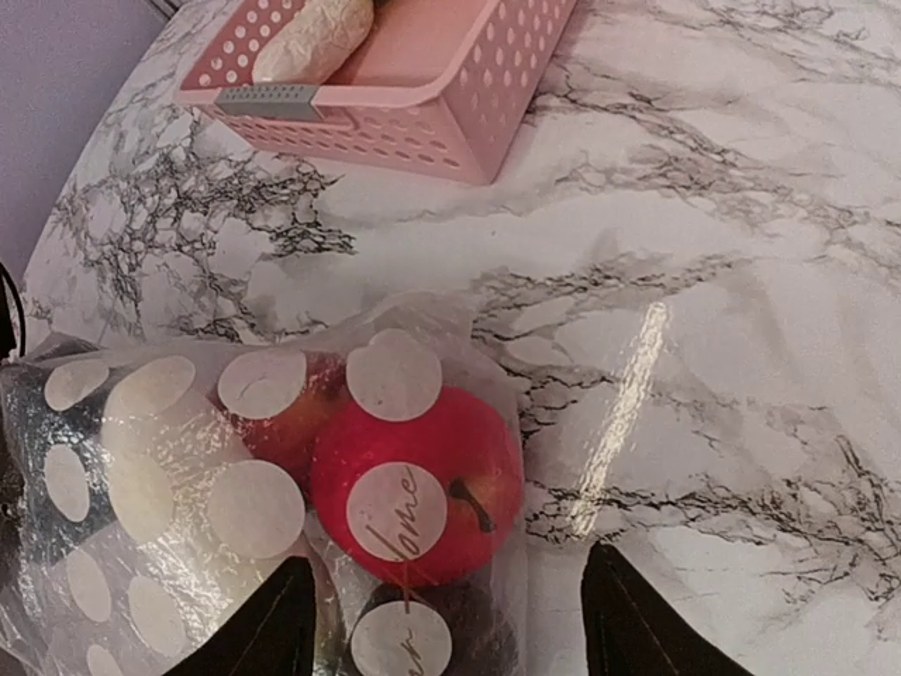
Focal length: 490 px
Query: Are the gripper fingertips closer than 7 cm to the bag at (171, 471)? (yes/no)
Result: no
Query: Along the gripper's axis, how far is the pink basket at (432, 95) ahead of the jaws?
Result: 126 mm
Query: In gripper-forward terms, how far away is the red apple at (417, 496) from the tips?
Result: 37 mm
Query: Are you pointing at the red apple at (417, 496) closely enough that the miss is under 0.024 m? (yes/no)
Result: yes
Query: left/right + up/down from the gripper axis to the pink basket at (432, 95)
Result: left: 3 mm / up: 95 mm
